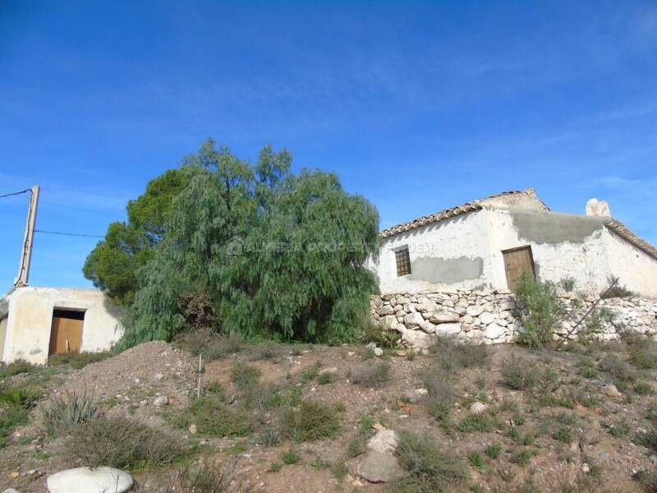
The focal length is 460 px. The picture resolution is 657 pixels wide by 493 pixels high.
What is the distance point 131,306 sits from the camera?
48.3ft

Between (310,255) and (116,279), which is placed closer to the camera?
(310,255)

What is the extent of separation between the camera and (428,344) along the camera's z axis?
38.5ft

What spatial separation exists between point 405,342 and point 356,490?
20.5 ft

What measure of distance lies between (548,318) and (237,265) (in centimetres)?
796

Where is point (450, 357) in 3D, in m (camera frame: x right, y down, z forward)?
(2.64, 2.39, 10.00)

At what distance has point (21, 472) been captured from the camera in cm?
620

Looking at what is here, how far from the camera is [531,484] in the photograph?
6102 millimetres

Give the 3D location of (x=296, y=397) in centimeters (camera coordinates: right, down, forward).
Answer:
(-63, 291, 893)

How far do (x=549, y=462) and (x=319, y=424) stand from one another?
3.48 metres

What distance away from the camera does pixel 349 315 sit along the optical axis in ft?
41.7

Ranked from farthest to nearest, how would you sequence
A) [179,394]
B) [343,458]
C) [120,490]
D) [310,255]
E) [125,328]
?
[125,328], [310,255], [179,394], [343,458], [120,490]

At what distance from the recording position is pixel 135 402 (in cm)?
910

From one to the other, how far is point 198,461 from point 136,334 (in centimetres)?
744

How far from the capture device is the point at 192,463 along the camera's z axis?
659cm

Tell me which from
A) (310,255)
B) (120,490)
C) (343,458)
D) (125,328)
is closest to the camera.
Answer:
(120,490)

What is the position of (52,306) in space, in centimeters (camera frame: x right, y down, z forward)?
(-936, 205, 1572)

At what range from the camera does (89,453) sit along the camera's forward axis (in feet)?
20.9

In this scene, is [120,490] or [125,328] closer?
[120,490]

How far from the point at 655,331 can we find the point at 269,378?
1004 centimetres

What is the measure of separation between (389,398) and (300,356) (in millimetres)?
3194

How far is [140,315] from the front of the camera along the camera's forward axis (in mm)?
13539
